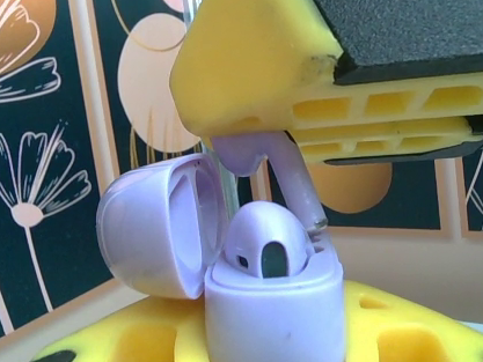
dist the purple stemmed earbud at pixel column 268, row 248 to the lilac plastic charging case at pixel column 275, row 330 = 12 millimetres
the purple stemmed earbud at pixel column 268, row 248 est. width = 14 millimetres
